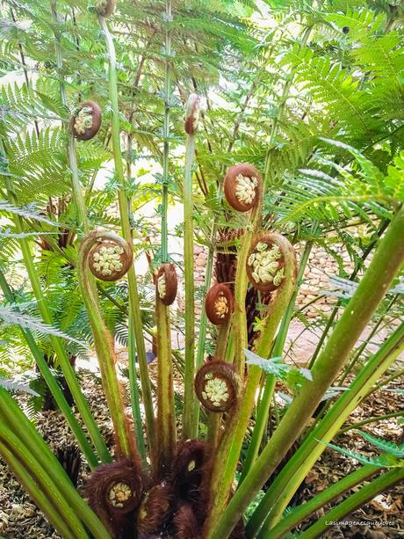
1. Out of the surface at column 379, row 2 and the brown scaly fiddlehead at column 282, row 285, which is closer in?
The brown scaly fiddlehead at column 282, row 285.
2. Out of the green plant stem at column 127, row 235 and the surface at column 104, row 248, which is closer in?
The surface at column 104, row 248.
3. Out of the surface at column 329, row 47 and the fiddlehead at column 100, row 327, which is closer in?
The fiddlehead at column 100, row 327.
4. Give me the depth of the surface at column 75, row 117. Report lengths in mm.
About 890 mm from the camera.
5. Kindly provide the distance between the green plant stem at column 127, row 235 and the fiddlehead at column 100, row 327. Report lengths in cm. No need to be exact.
Somewhere around 14 cm.
